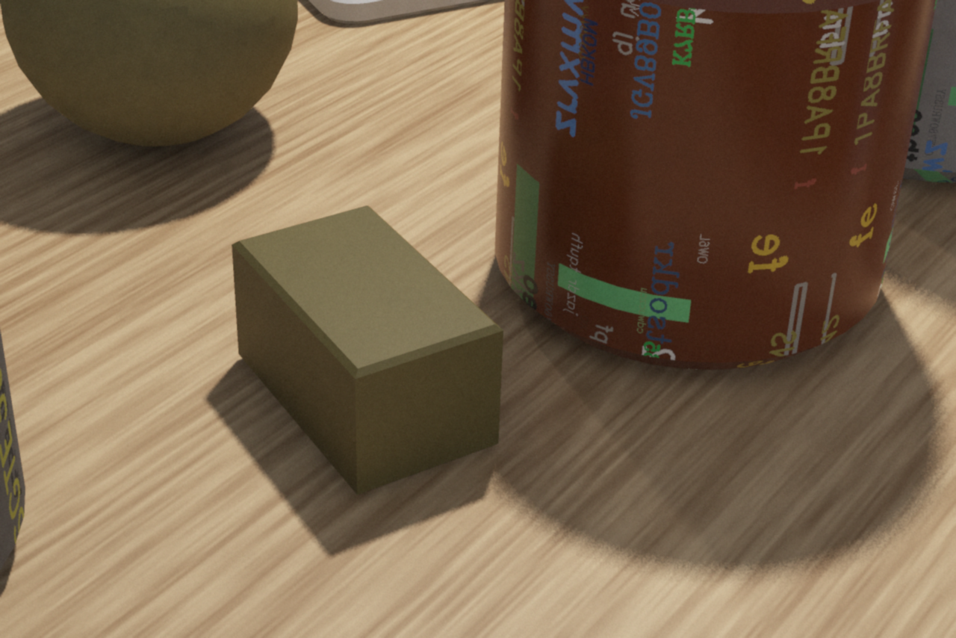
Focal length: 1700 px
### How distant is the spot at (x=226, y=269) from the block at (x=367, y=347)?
around 7.8 centimeters

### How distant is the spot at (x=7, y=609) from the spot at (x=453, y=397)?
around 8.1 centimeters

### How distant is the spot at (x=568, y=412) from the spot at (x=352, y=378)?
around 5.3 centimeters

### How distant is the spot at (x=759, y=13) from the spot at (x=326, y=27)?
around 19.7 centimeters

